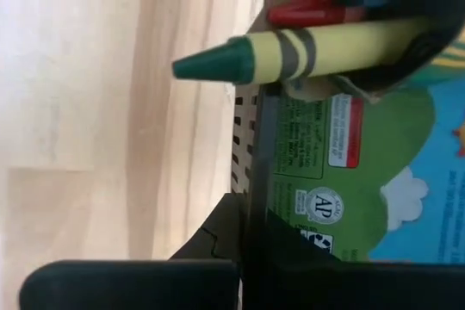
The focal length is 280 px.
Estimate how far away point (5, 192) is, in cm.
15.8
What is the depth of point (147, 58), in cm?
18.9
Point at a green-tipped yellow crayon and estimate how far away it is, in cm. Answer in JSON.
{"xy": [270, 56], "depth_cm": 6.3}
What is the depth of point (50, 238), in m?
0.173
